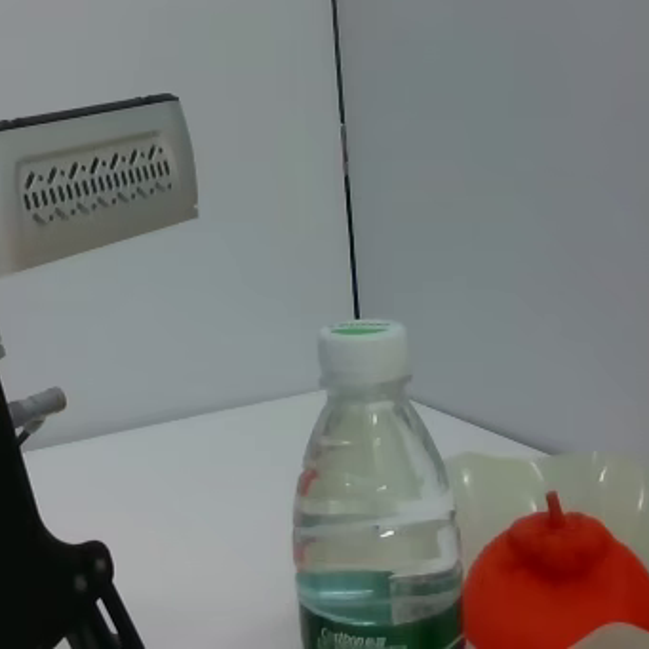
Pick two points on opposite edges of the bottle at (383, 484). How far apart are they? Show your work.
Actual size ≈ 5.4 cm
Opposite edges: (297, 484), (450, 484)
Size in the image = 450 - 297 = 153 px
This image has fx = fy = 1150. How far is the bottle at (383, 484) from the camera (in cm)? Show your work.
Distance = focal length * actual size / size in the image = 1150 * 5.4 / 153 = 40.6 cm
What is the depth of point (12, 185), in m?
0.355
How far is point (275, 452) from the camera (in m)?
0.844
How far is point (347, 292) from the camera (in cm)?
100.9
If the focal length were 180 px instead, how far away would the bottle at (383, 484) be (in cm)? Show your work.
Distance = focal length * actual size / size in the image = 180 * 5.4 / 153 = 6.4 cm
